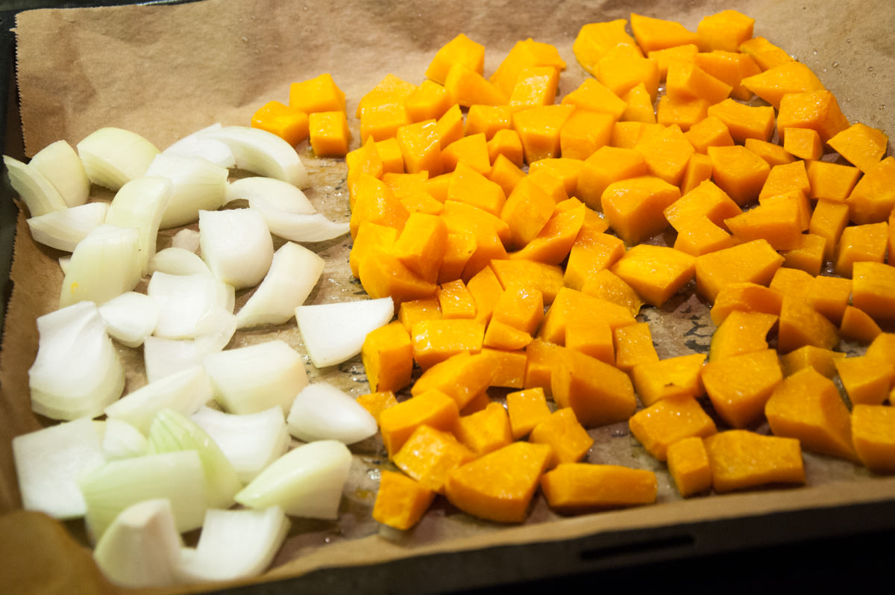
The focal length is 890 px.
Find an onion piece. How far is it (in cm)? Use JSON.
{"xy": [145, 487], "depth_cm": 32.2}
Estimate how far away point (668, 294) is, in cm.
41.6
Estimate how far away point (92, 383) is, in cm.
37.0
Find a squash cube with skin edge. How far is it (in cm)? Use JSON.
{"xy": [597, 487], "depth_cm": 33.2}
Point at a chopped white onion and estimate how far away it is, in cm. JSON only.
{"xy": [303, 481], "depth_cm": 32.8}
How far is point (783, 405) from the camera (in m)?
0.35
